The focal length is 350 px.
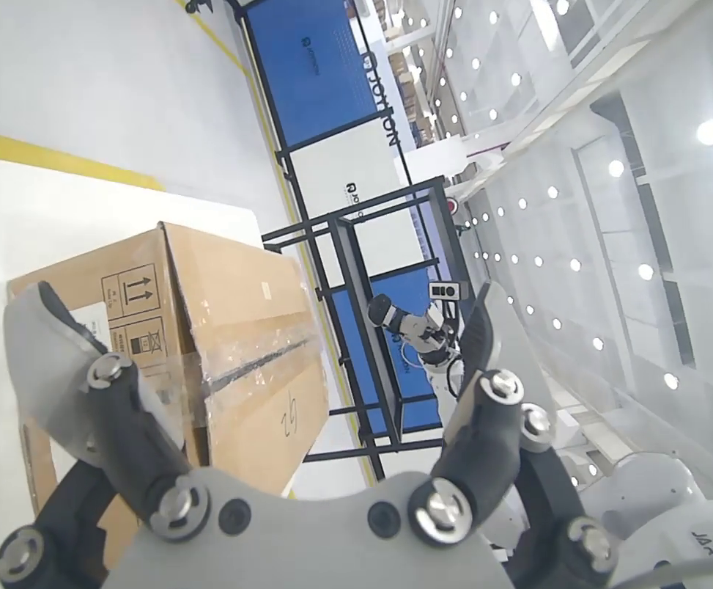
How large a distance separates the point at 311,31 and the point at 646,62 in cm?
375.4

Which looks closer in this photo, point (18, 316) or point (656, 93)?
point (18, 316)

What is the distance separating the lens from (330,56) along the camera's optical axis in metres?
3.008

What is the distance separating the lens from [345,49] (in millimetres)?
2987

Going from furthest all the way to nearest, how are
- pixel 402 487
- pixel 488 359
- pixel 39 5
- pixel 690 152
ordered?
pixel 690 152
pixel 39 5
pixel 488 359
pixel 402 487

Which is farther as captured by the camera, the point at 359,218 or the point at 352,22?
the point at 352,22

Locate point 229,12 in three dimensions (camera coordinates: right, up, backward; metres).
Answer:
(-1.151, 2.611, -2.888)

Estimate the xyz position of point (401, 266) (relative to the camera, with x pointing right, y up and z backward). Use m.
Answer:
(0.399, 0.249, -3.190)

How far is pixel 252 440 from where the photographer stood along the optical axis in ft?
0.904

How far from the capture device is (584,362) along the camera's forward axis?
6.080 metres

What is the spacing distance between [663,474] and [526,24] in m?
5.304

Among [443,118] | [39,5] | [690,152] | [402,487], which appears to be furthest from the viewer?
[443,118]

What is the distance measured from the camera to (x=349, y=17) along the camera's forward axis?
296.3 cm

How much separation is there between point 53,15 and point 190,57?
1058 mm

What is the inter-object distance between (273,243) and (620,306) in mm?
5611

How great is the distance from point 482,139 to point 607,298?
293.0 centimetres

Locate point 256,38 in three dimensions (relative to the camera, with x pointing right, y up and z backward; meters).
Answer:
(-0.933, 2.448, -3.055)

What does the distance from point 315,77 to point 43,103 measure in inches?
102.61

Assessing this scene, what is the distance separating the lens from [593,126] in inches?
187.99

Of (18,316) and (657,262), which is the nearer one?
(18,316)

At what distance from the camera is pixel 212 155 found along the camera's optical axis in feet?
6.454

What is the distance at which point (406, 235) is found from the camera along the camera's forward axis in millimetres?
3153

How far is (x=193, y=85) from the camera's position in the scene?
193.2 cm
